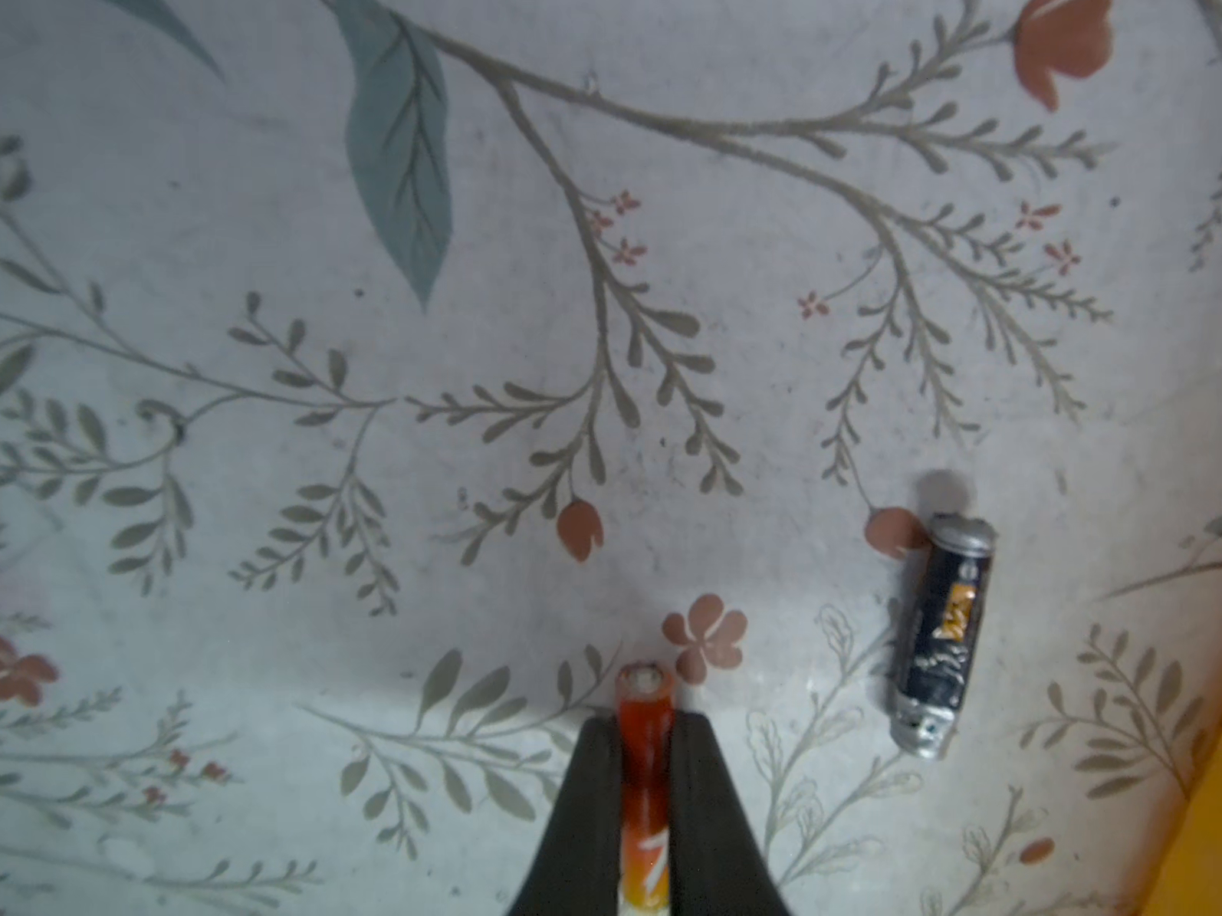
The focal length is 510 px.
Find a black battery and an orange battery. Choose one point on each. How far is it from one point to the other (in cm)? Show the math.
Black battery: at (939, 633), depth ~ 8.9 cm
Orange battery: at (645, 760), depth ~ 9.0 cm
Difference in the image plane ~ 5.5 cm
Depth difference = 9.0 - 8.9 = 0.1 cm
Total distance = sqrt(difference in the image plane**2 + depth difference**2) = sqrt(5.5**2 + 0.1**2) = 5.5 cm
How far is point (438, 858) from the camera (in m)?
0.11
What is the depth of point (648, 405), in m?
0.09
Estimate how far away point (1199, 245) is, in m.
0.08
